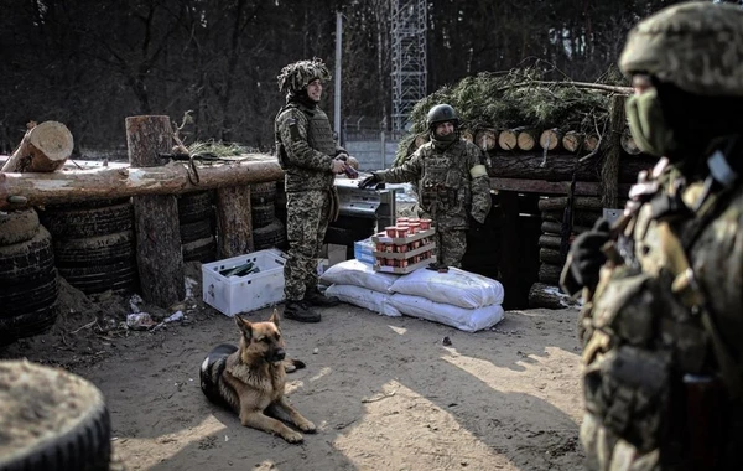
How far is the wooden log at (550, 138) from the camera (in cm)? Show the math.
Opposite edges: (539, 139), (560, 139)
Physical span: about 28.3 cm
Apparent span = 560 - 539 = 21 px
Focal length: about 620 px
Distance from the camera = focal length * physical span / apparent span = 620 * 28.3 / 21 = 835.5 cm
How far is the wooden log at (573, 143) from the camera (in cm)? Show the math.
Opposite edges: (572, 130), (572, 153)
Physical span: about 29.1 cm
Apparent span = 153 - 130 = 23 px
Distance from the camera = focal length * physical span / apparent span = 620 * 29.1 / 23 = 784.4 cm
